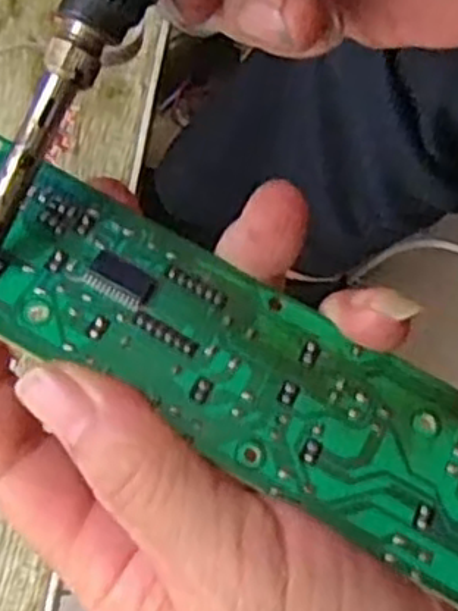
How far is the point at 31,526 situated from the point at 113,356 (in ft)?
0.153

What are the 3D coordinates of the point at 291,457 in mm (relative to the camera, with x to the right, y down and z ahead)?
(14, 34, 197)

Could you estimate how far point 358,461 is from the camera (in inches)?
7.84

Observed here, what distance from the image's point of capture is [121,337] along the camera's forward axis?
202 mm

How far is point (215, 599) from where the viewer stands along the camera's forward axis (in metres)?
0.174

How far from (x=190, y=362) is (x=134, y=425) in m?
0.024

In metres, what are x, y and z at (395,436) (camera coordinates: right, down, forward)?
(0.038, 0.030, 0.204)

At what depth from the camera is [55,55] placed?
19.0cm

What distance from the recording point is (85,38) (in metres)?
0.190

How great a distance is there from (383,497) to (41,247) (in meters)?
0.098

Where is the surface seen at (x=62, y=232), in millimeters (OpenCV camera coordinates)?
(-41, -18, 213)

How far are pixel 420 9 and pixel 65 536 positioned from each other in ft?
0.523

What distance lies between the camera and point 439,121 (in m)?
0.326

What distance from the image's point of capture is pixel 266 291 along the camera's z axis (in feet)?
0.706

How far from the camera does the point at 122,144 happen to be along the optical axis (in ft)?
1.011

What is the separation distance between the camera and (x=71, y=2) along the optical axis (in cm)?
18.9
